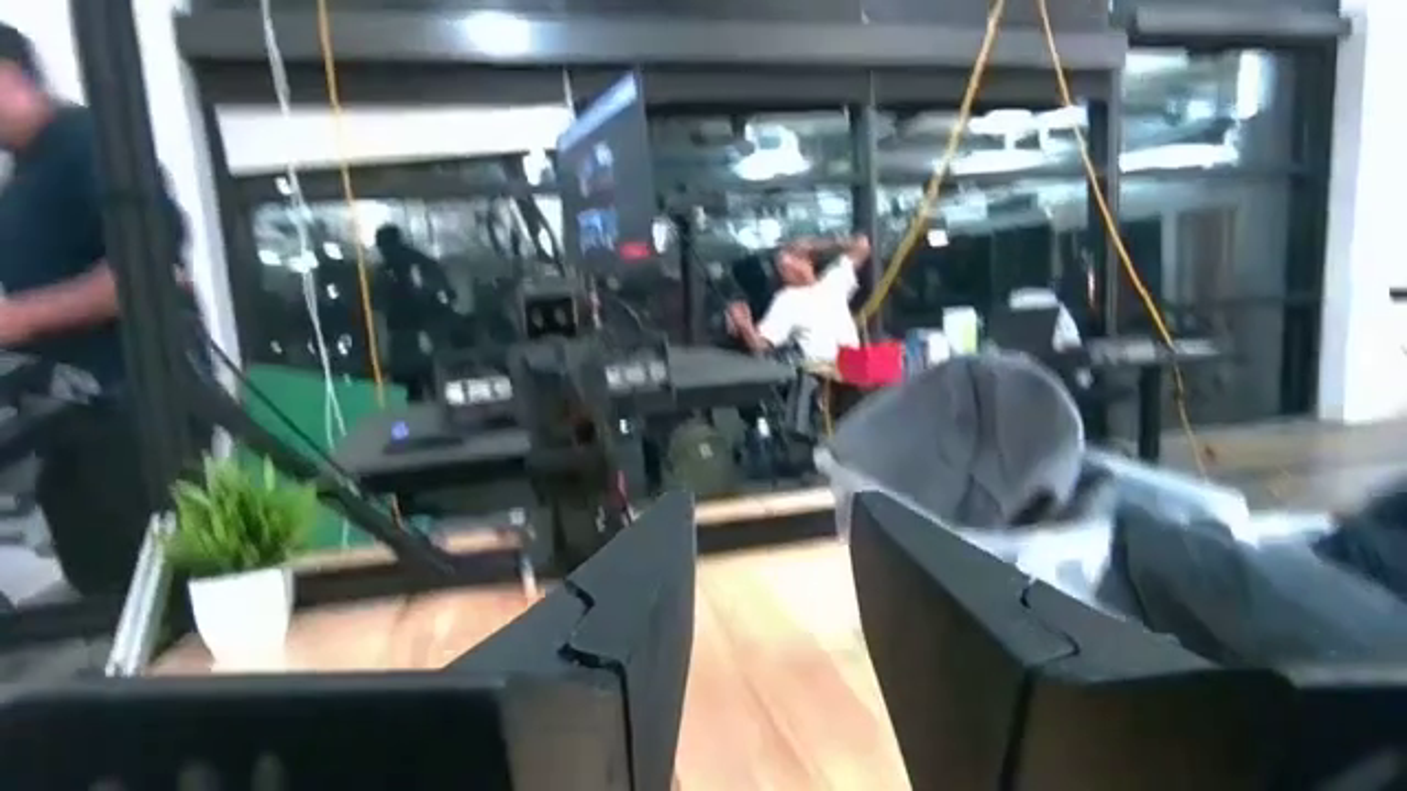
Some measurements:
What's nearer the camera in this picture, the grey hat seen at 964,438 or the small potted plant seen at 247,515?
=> the grey hat
